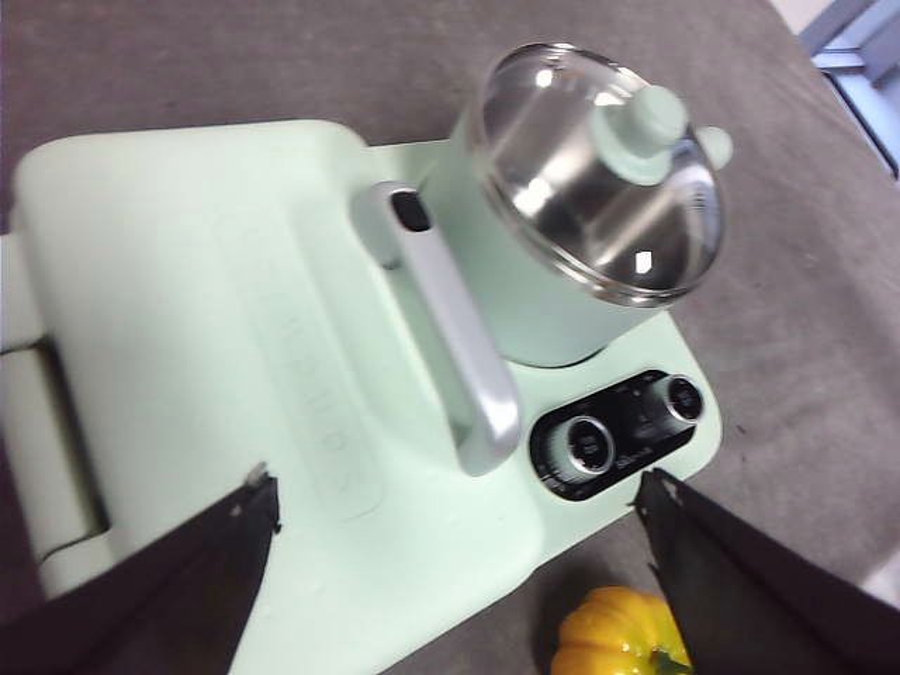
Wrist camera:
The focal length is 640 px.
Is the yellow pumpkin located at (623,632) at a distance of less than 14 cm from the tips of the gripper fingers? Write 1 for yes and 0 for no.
0
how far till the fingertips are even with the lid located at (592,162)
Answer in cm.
Approximately 21.8 cm.
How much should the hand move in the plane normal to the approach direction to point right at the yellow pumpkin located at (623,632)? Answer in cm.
8.6 cm to the right, 19.6 cm down.
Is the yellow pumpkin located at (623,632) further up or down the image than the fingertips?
Down.
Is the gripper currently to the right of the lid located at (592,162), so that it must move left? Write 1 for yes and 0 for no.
0
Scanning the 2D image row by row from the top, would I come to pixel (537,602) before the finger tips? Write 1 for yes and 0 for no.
0.
